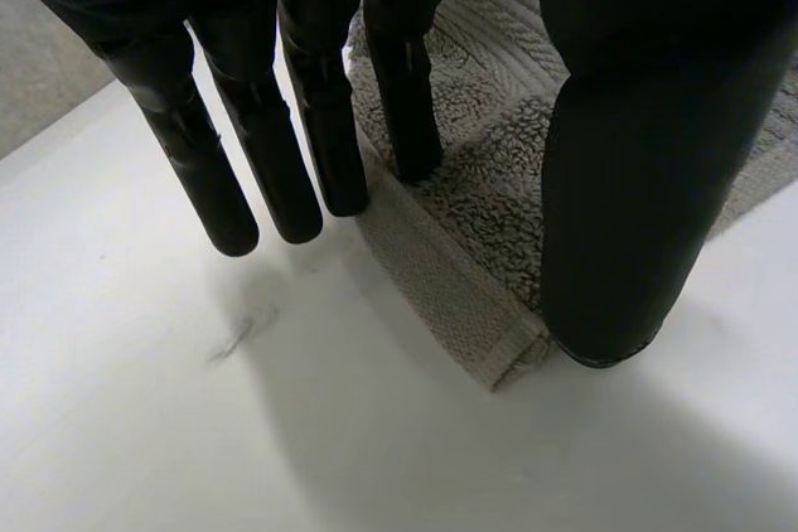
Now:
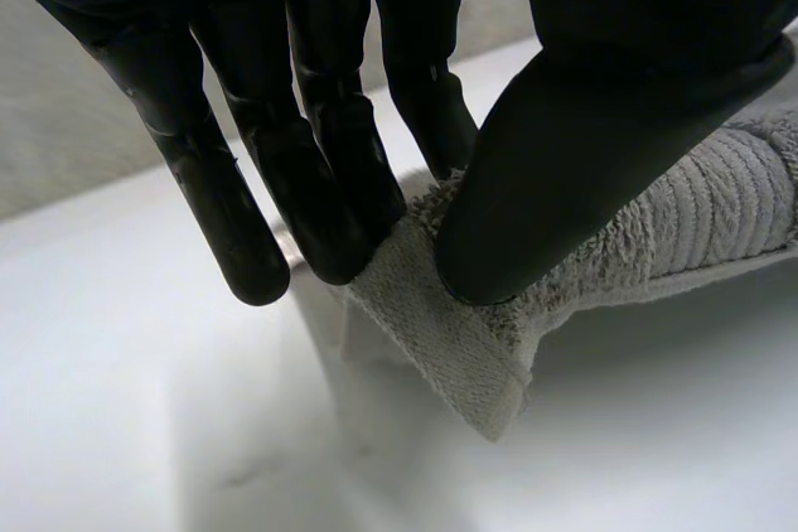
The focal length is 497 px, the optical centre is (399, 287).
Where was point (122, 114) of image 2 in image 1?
[39, 29]
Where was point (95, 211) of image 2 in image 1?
[46, 150]
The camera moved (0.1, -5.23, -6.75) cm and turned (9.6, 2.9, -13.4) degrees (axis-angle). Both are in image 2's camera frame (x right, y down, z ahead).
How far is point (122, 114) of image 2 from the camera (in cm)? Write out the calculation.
Match in image 1: (39, 29)
Lens distortion: small
Corrected for the turn = (39, 29) rotated by (-9.6, -2.9, 13.4) degrees = (89, 47)
Parallax in y = 47 - 114 = -67 px
Pixels from centre = 47 - 287 = -240 px
Depth = (focal length * move down - pixels from centre * move ahead) / parallax = (497 * (-5.23) - (-240) * (-6.75)) / (-67) = (-2599.31 - 1620) / (-67) = -4219.31 / (-67) = 63.0 cm
